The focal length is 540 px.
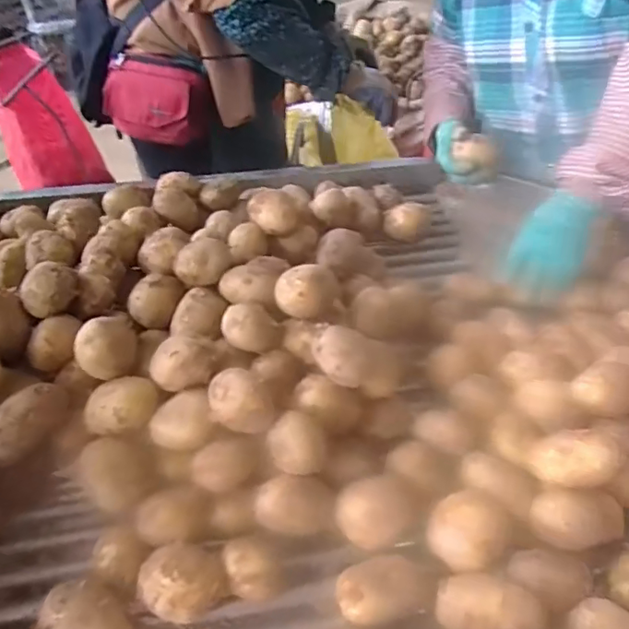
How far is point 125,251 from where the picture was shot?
0.68m

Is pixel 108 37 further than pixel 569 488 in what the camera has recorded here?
Yes

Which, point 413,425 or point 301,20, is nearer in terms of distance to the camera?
point 413,425

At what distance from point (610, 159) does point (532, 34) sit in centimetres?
25.4

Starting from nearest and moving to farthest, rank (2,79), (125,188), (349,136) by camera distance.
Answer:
(125,188)
(349,136)
(2,79)

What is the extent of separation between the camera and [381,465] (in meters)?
0.57

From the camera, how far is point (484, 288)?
735 mm

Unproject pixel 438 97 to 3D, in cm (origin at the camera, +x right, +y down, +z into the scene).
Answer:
(23.1, -40.4, 100.5)

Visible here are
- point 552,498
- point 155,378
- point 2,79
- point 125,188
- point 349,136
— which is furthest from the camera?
point 2,79

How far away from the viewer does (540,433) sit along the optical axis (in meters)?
0.56

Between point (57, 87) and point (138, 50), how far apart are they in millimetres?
1012

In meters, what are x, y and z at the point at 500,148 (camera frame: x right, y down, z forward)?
(0.315, -0.283, 0.918)

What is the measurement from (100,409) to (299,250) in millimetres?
325

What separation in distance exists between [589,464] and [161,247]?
50.9cm

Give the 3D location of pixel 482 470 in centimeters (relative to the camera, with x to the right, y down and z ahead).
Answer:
(16.8, 15.6, 53.9)

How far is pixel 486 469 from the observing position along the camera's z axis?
54.1cm

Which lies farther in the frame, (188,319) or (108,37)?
(108,37)

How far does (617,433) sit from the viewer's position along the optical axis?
564 millimetres

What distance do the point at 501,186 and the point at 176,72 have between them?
603 mm

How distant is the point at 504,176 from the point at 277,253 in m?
0.46

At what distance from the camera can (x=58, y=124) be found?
1800 mm

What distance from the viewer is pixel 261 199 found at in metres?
0.71

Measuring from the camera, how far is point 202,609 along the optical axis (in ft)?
1.54
